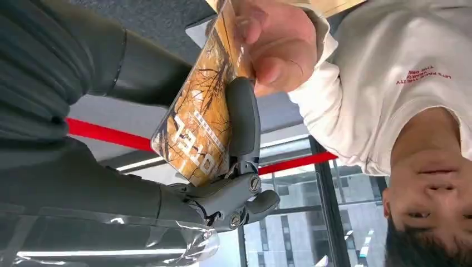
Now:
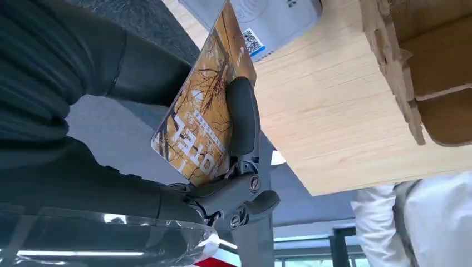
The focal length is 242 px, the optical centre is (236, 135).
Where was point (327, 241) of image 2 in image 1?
[307, 141]
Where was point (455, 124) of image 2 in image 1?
out of view
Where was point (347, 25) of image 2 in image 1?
out of view
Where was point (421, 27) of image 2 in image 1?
out of view
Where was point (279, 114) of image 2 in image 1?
out of view
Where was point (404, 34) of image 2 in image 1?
out of view
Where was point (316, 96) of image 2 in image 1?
out of view
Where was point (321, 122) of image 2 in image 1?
out of view
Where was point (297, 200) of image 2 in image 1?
[275, 104]
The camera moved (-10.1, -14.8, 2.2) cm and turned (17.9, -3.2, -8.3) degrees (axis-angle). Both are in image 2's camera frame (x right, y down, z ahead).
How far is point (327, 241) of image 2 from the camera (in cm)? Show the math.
Match in image 1: (307, 141)
Lens distortion: small
With the camera's turn undone = (307, 141) rotated by (-17.9, 3.2, 8.3) degrees = (320, 233)
Disparity in y = 233 - 241 = -8 px, too small to triangulate
Estimated depth ≈ 356.6 cm
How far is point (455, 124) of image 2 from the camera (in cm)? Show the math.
Match in image 1: out of view, so can't triangulate
Estimated depth ≈ 14.9 cm
